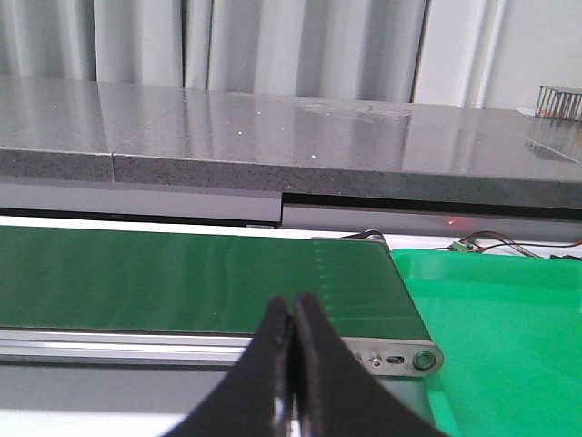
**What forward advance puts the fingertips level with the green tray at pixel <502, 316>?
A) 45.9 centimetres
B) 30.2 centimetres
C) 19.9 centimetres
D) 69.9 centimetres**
B

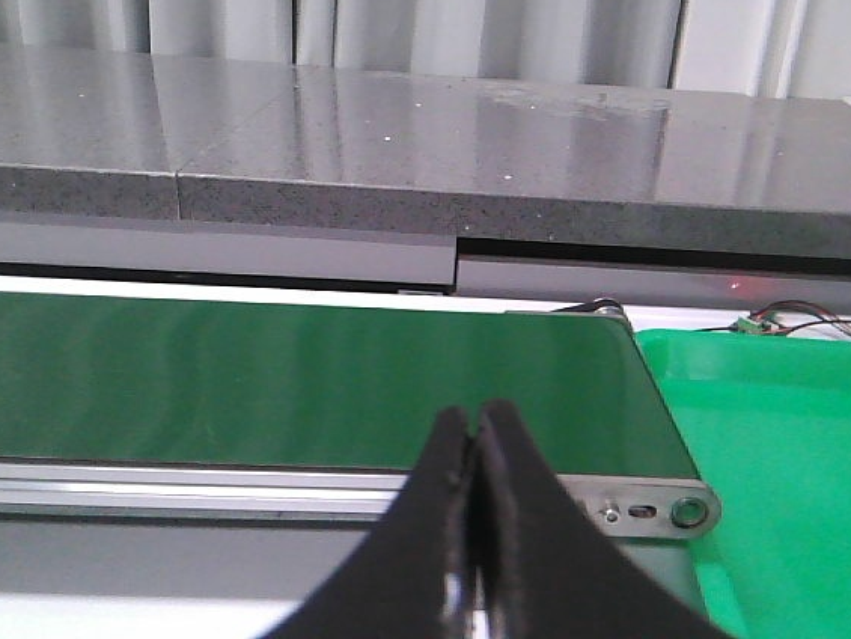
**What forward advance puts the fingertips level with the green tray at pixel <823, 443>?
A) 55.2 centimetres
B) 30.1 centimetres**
B

